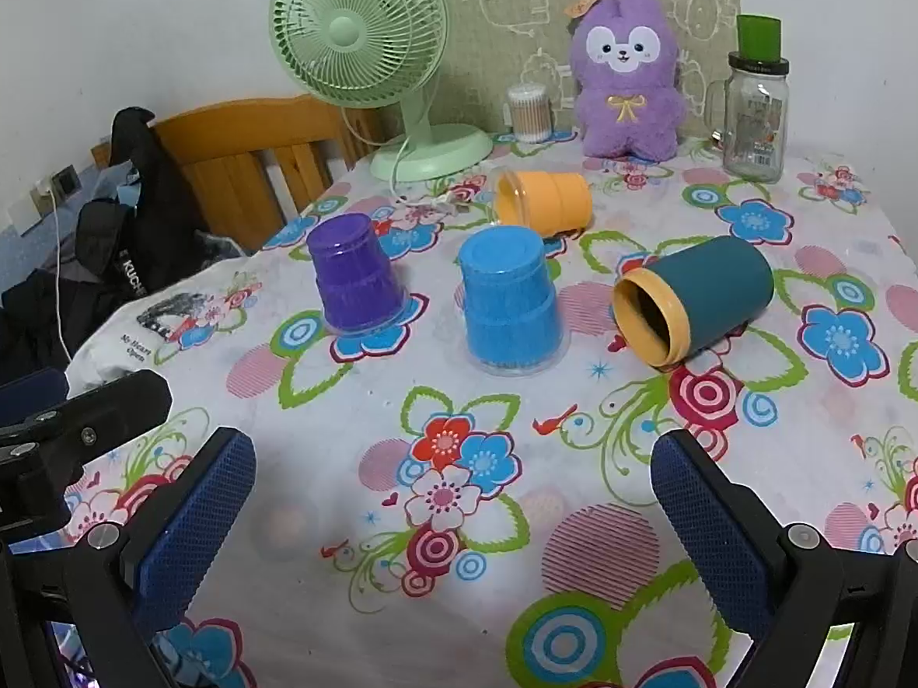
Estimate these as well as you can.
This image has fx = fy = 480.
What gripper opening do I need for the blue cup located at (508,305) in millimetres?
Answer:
59
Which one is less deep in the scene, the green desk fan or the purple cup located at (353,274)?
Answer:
purple cup
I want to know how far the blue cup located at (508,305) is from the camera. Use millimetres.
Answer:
288
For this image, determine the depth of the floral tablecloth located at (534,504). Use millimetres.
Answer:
239
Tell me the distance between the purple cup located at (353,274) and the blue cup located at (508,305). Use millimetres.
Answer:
129
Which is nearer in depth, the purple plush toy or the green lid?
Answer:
green lid
